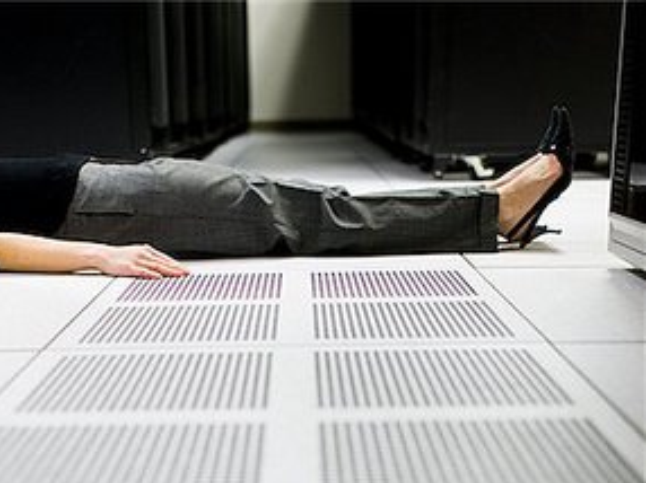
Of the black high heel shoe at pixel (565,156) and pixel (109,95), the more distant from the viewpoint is pixel (109,95).
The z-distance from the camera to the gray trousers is 3.57 m.
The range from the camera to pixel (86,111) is 4.69 m.
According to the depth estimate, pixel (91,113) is 4.69 m from the camera.
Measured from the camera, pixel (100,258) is 3.44 m away.
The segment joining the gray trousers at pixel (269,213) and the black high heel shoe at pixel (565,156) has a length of 0.60 m.
